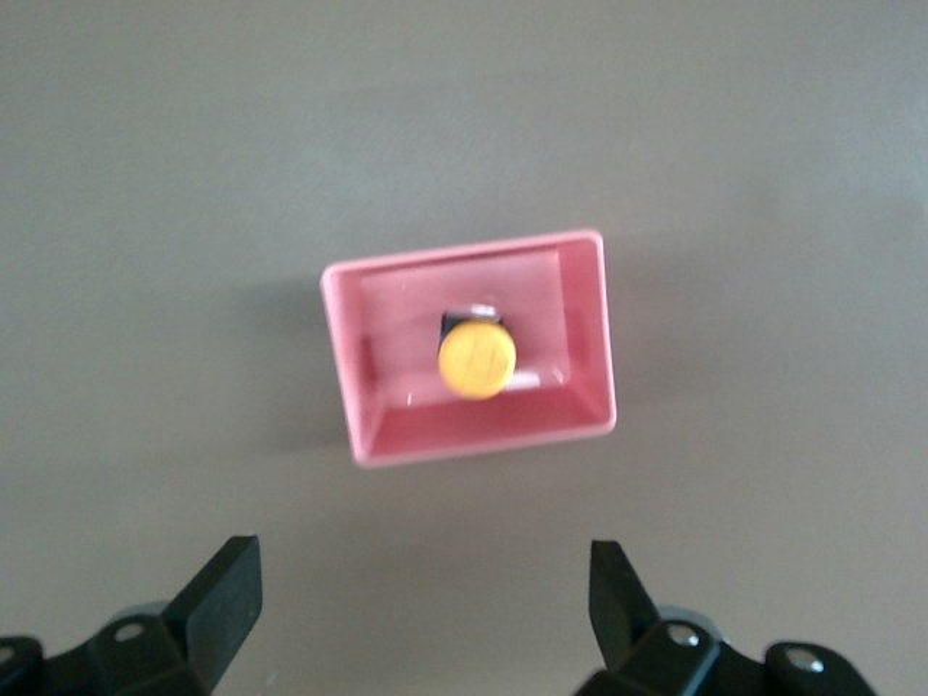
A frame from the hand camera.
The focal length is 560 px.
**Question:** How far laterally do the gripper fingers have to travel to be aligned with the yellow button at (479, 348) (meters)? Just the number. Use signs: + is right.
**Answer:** +0.018

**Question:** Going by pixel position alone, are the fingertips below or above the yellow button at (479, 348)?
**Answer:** below

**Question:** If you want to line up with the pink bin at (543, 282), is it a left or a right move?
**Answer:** right

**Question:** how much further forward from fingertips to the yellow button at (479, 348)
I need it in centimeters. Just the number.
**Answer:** 12.4

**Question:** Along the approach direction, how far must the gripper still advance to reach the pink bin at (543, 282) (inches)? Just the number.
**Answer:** 8.1

